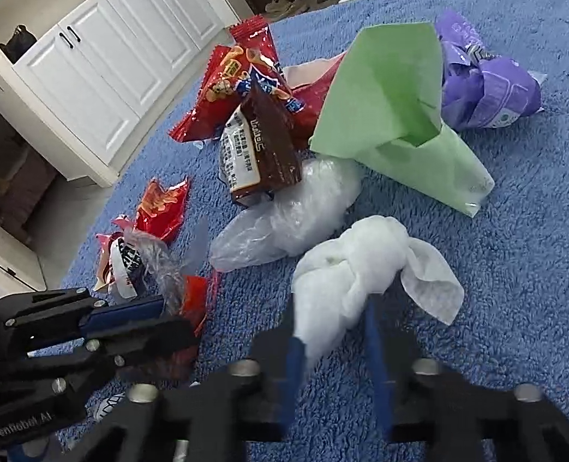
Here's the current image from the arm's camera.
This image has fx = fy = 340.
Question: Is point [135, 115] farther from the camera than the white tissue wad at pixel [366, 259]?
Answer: Yes.

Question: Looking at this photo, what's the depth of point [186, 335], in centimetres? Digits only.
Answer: 15.3

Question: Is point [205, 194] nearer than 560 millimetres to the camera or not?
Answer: Yes.

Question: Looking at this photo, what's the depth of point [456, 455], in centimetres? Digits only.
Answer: 4.6

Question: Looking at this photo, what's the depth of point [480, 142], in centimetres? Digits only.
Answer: 13.5

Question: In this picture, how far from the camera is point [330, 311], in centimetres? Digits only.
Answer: 10.3

